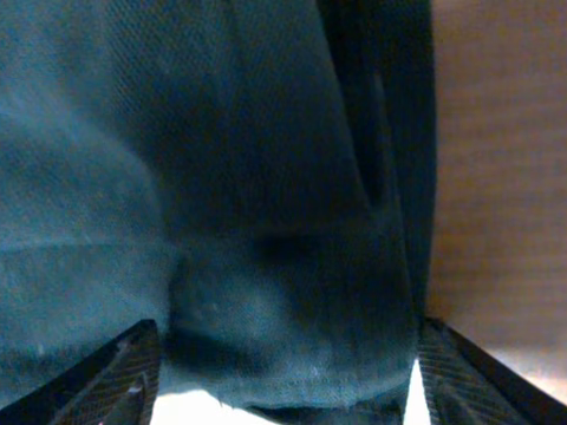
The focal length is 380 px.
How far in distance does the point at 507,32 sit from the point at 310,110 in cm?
4.1

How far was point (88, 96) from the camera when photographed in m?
0.089

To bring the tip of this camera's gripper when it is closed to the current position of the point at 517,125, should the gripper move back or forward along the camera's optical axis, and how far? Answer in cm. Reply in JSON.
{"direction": "back", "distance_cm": 1.8}

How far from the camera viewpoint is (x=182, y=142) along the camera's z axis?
0.090m

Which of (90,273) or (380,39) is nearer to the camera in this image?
(380,39)

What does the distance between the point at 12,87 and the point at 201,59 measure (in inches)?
1.96

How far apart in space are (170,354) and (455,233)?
0.082 meters

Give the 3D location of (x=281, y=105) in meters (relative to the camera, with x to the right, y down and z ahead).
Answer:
(0.000, -0.023, 0.082)

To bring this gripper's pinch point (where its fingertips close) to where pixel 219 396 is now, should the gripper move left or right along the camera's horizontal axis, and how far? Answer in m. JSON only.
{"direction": "left", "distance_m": 0.019}

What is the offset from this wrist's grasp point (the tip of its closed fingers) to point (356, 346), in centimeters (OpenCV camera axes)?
(1.7, -0.1, 0.0)

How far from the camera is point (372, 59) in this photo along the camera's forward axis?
0.078 meters

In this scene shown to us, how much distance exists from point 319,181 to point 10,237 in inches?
3.49

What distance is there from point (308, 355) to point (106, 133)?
0.244 feet

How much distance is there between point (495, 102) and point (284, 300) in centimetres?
6.5

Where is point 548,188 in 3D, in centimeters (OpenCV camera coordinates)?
(5.5, -0.5, 7.9)

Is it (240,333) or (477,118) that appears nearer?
(477,118)

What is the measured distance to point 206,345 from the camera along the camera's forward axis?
0.343ft

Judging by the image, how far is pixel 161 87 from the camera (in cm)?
8.5

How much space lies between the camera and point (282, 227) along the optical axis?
0.092 metres

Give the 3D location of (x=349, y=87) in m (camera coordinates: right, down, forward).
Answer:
(0.014, -0.026, 0.081)

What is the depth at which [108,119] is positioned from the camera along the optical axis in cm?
9.0

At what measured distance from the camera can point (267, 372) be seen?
0.336 ft

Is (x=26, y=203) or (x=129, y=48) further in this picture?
(x=26, y=203)

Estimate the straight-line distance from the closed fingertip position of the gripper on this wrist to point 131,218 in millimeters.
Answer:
53

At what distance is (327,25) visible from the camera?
7.6 cm
